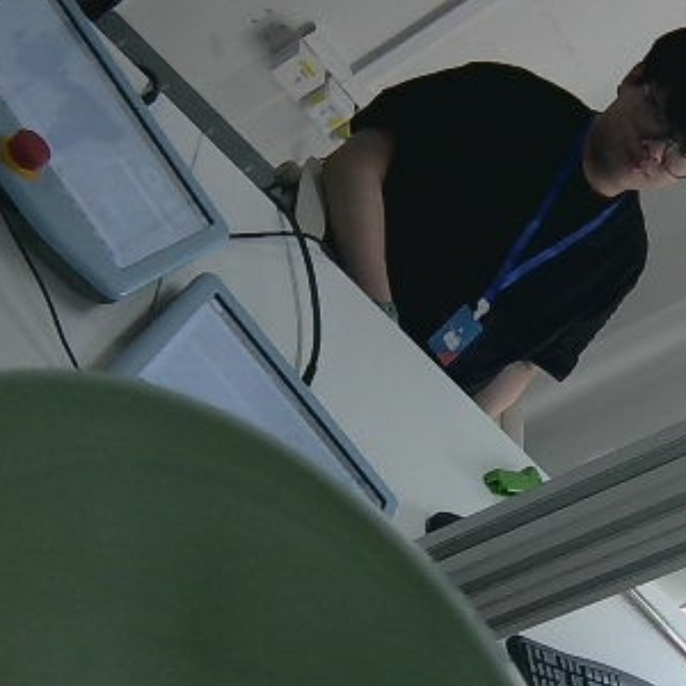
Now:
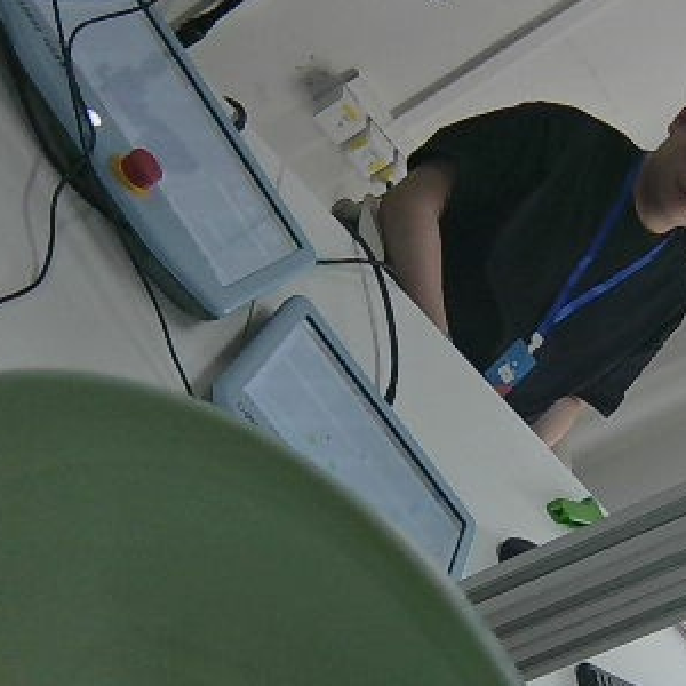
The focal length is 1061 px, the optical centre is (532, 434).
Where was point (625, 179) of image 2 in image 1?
[573, 142]
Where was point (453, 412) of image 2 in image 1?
[383, 385]
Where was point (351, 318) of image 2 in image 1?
[271, 294]
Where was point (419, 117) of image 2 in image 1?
[379, 72]
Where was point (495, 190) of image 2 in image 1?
[437, 154]
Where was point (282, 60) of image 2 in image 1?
[237, 13]
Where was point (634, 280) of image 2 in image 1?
[583, 244]
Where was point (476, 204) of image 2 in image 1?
[419, 168]
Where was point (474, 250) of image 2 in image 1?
[417, 215]
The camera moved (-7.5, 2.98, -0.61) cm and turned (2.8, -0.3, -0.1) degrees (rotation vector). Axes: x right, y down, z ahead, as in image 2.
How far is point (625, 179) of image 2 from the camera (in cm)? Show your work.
In image 1: (573, 142)
Lens distortion: small
With the camera's turn undone = (573, 142) rotated by (-2.8, 0.3, 0.1) degrees = (578, 197)
Parallax in x = 578 - 625 = -47 px
Pixels from centre = 578 - 532 = 46 px
Depth = (focal length * move right - pixels from centre * move ahead) / parallax = (1061 * (-7.5) - 46 * (-0.61)) / (-47) = (-7957.5 - (-28.06)) / (-47) = -7929.44 / (-47) = 168.7 cm
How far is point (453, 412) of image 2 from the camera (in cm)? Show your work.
In image 1: (383, 385)
Lens distortion: small
With the camera's turn undone = (383, 385) rotated by (-2.8, 0.3, 0.1) degrees = (389, 437)
Parallax in x = 389 - 453 = -64 px
Pixels from centre = 389 - 532 = -143 px
Depth = (focal length * move right - pixels from centre * move ahead) / parallax = (1061 * (-7.5) - (-143) * (-0.61)) / (-64) = (-7957.5 - 87.23) / (-64) = -8044.73 / (-64) = 125.7 cm
